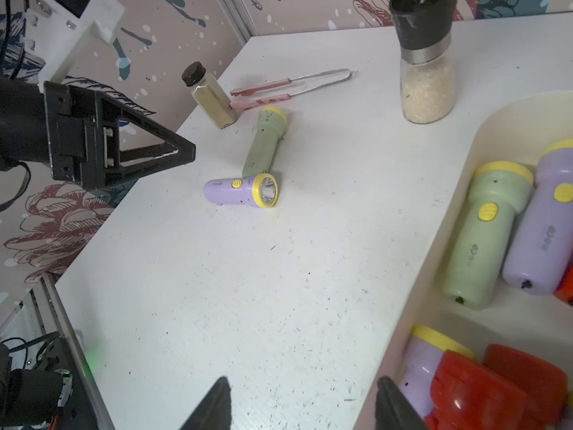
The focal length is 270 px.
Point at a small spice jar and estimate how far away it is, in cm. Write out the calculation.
Position in the image: (208, 94)
Edges: (197, 103), (221, 87)
Size in pixels = sqrt((221 - 197)^2 + (103 - 87)^2) = 29 px
Actual size ≈ 5.2 cm
Depth = focal length * actual size / size in pixels = 270 * 5.2 / 29 = 48.4 cm
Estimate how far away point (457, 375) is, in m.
0.17
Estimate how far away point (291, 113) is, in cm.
47.5
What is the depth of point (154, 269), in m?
0.44
